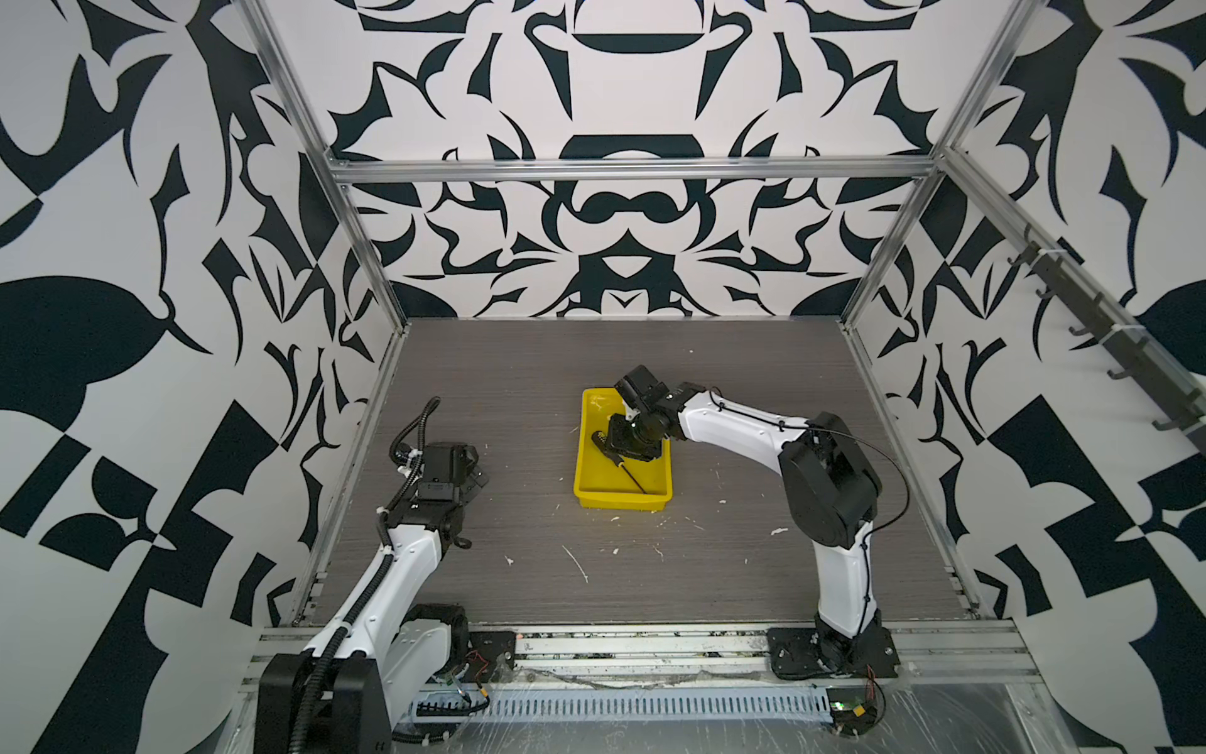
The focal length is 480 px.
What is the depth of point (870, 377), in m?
1.181
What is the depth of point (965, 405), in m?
0.886
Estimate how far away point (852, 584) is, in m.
0.588
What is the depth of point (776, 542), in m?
0.873
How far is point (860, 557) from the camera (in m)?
0.575
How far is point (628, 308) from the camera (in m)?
1.257
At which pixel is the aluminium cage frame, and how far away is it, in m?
(1079, 278), 0.659 m
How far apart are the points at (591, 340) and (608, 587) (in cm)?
64.7
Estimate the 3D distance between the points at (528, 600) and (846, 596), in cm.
49.8
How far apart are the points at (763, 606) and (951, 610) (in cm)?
32.5
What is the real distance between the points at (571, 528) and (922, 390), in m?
0.781
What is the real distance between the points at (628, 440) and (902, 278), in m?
0.752
